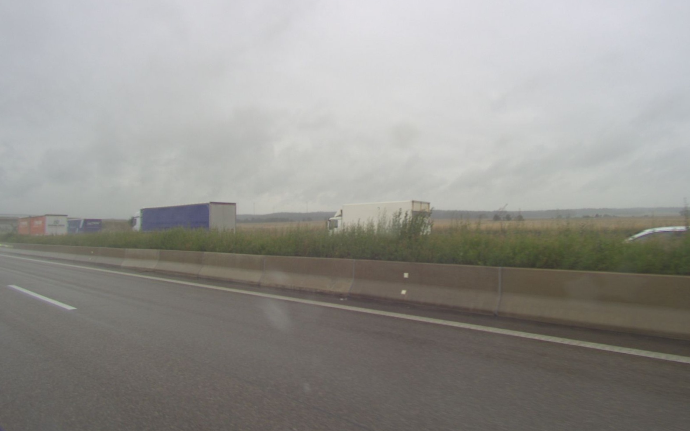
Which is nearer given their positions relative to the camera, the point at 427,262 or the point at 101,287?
the point at 427,262

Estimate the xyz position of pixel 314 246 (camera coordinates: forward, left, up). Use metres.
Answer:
(11.77, 0.83, -0.80)

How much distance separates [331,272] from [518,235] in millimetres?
4325

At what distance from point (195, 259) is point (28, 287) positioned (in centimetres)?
476

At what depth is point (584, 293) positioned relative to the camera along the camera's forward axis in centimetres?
679

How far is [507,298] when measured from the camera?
24.8 feet

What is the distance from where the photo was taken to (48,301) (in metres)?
9.85

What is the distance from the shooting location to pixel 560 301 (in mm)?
6995

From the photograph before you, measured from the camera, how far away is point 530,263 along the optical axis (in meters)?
7.57

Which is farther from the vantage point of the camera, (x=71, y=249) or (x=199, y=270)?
(x=71, y=249)

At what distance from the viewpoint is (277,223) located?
1318 centimetres

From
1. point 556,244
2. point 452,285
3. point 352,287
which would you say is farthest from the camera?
point 352,287

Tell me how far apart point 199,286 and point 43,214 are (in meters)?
56.1

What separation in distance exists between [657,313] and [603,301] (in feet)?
2.26

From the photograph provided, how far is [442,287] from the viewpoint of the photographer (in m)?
8.48

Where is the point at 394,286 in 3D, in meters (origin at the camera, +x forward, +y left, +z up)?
(9.31, -1.06, -1.48)

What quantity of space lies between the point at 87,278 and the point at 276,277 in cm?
824

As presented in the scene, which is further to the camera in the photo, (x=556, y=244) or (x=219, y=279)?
(x=219, y=279)

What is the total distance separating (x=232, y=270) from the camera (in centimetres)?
1353

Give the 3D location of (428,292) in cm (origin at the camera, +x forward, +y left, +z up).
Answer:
(863, -166, -150)

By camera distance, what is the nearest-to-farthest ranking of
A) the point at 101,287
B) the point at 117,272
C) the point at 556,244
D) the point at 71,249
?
the point at 556,244 < the point at 101,287 < the point at 117,272 < the point at 71,249

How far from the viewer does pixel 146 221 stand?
44.9 m

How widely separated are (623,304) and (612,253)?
1.01 m
